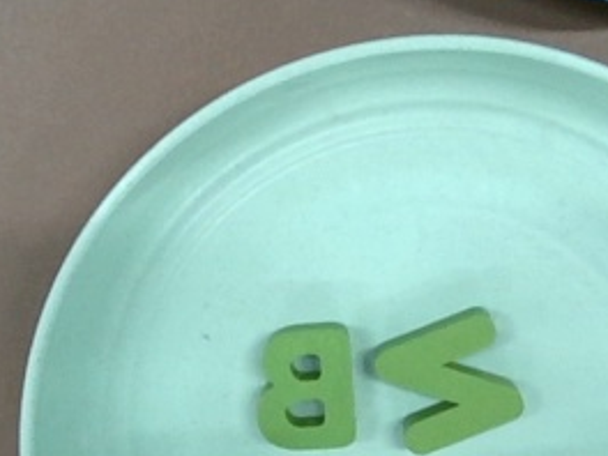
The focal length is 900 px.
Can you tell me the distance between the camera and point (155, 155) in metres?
0.202

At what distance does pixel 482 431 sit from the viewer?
0.223 metres

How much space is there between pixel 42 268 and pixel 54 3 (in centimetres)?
6.5

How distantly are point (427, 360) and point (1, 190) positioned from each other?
4.48 inches

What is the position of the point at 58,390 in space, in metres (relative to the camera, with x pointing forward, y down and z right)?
(0.214, 0.038, -0.057)

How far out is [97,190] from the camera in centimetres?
22.9

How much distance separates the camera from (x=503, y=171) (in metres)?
0.216

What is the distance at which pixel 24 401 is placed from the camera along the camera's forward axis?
0.689 ft

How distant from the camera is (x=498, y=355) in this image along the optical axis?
222 mm

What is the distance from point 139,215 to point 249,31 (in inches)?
2.08

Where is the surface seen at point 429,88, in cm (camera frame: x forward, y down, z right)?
(20.8, -3.2, 2.9)

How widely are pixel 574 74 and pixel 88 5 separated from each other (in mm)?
117

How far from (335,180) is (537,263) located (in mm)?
55

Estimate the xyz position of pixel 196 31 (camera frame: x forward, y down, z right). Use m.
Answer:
(0.224, -0.047, -0.025)

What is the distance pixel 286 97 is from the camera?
8.03 inches

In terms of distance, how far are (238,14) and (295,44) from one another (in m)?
0.016

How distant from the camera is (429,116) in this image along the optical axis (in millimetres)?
213

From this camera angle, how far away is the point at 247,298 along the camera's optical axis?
22.4 centimetres
